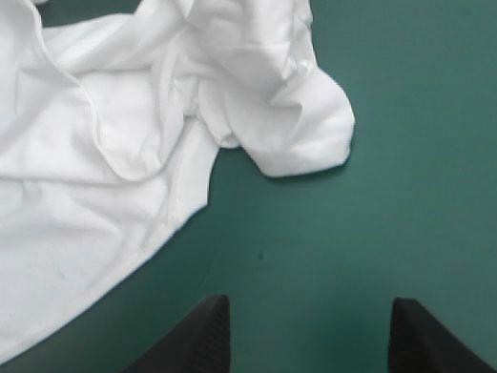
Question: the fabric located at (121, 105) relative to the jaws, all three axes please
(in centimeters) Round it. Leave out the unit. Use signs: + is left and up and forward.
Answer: +14, +2, +26

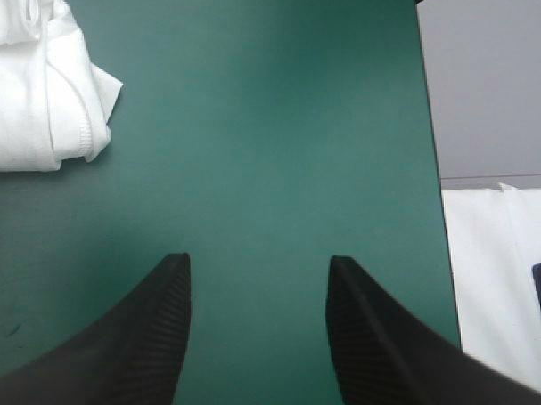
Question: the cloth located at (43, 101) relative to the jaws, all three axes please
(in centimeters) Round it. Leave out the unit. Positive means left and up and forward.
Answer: +12, +2, +14

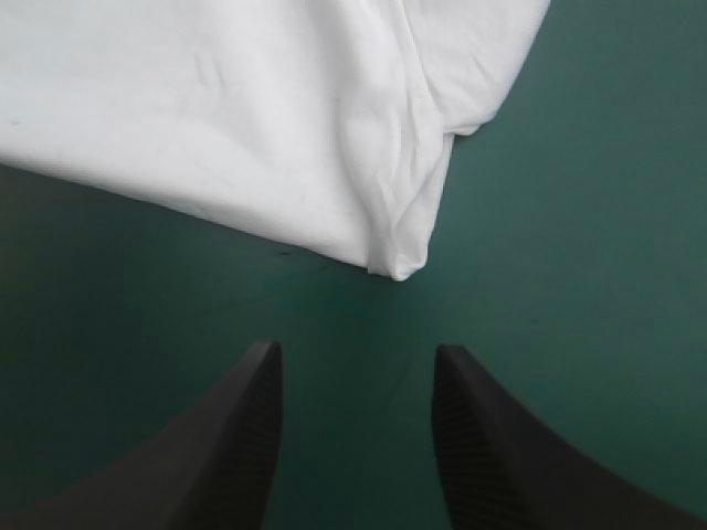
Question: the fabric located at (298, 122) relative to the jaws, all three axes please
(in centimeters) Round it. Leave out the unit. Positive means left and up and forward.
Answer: +3, +4, +14

